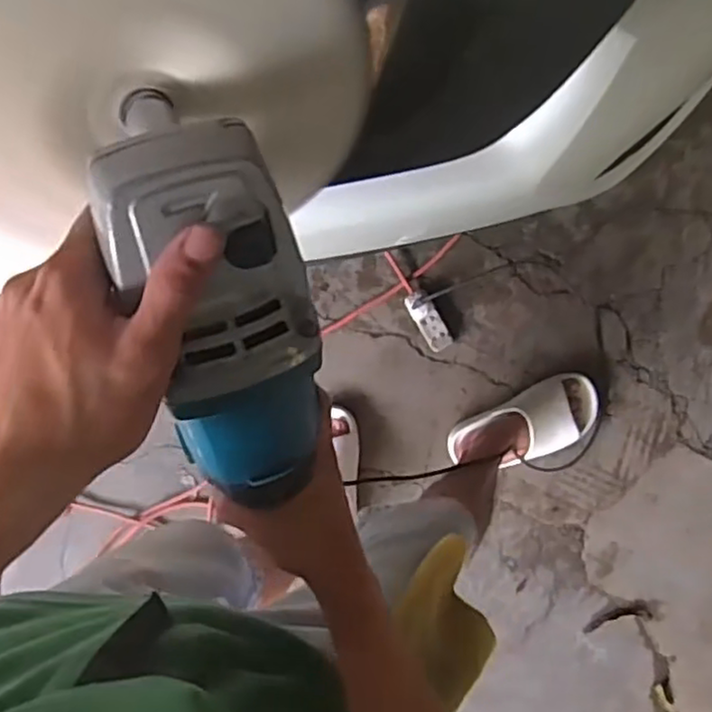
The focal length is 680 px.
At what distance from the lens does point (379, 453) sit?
3.973 ft

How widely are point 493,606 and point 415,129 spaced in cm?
99.0

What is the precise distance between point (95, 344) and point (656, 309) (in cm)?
105.8

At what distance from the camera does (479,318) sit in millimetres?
1184

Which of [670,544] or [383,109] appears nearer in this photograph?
[383,109]

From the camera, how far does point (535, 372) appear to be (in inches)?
46.06

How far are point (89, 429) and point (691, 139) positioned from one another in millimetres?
1131

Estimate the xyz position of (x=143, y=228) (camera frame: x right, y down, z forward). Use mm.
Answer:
(-86, -52, 282)

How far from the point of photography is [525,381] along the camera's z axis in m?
1.171

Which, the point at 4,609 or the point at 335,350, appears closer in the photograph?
the point at 4,609

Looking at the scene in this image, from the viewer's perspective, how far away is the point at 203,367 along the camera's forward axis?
1.011ft

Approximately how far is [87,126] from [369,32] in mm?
143

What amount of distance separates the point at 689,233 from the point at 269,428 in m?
0.981

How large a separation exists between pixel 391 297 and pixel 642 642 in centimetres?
73.2

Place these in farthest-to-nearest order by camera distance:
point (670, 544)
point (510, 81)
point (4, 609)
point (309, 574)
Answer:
1. point (670, 544)
2. point (4, 609)
3. point (309, 574)
4. point (510, 81)

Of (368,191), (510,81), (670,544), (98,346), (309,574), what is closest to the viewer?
(98,346)

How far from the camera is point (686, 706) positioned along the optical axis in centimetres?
114.7

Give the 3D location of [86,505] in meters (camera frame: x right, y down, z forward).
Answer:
(-0.479, 0.267, 1.248)

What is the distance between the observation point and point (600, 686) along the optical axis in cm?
114.8

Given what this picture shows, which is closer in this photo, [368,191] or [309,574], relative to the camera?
[309,574]

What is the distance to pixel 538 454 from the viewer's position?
1142 mm

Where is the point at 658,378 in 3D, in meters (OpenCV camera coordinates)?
(0.522, 0.039, 1.150)

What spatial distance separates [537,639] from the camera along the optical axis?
1.159 meters
